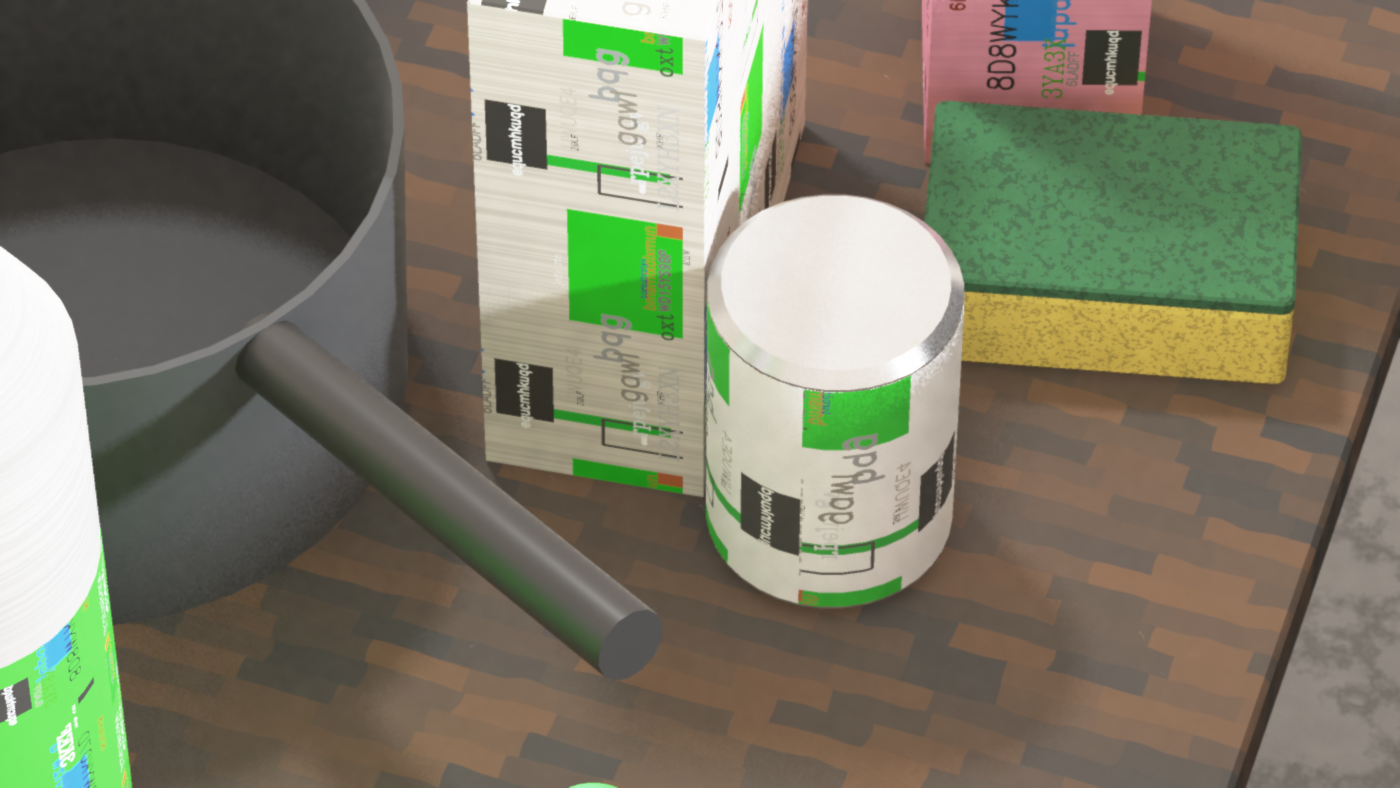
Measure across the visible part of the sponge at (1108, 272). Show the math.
Physical span ≈ 8.2 cm
Opposite edges: (1101, 370), (1120, 113)
Span in pixels = √((1120 - 1101)² + (370 - 113)²) = 258 px
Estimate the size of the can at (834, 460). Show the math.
Physical span ≈ 12.6 cm
Opposite edges: (833, 607), (836, 195)
Span in pixels = √((836 - 833)² + (607 - 195)²) = 412 px
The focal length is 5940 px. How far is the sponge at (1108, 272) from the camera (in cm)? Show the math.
Distance = focal length · physical span / span in pixels = 5940 · 8.2 / 258 = 188.8 cm
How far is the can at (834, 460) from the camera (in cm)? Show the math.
Distance = focal length · physical span / span in pixels = 5940 · 12.6 / 412 = 181.7 cm
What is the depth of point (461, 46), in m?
1.910
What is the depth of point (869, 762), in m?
1.731
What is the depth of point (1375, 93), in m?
1.898
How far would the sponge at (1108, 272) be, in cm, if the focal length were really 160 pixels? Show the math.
Distance = focal length · physical span / span in pixels = 160 · 8.2 / 258 = 5.1 cm
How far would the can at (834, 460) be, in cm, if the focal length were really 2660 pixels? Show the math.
Distance = focal length · physical span / span in pixels = 2660 · 12.6 / 412 = 81.3 cm
